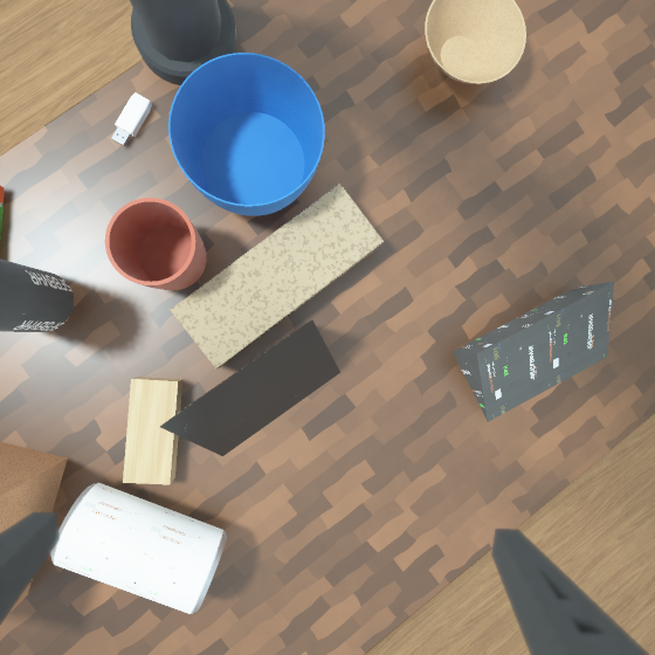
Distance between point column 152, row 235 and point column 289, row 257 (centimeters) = 12.5
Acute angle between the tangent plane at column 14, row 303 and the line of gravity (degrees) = 0
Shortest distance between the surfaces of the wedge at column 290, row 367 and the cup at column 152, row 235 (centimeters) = 8.4
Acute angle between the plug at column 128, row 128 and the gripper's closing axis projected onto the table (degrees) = 64
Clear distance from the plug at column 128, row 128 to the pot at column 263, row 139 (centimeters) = 5.2
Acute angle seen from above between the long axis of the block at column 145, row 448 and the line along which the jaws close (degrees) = 88
